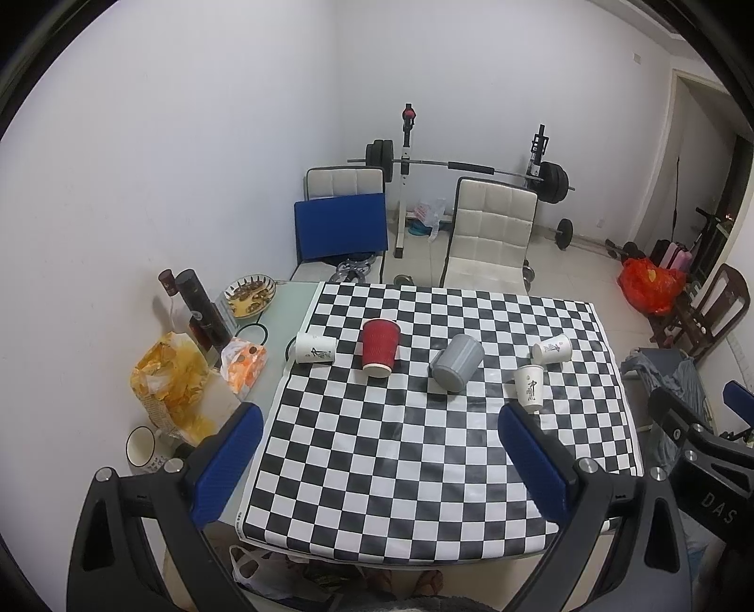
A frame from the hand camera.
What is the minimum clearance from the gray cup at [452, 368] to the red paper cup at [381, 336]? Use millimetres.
80 millimeters
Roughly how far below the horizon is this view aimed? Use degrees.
45°
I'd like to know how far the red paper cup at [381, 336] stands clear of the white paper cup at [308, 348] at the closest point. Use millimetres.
65 millimeters
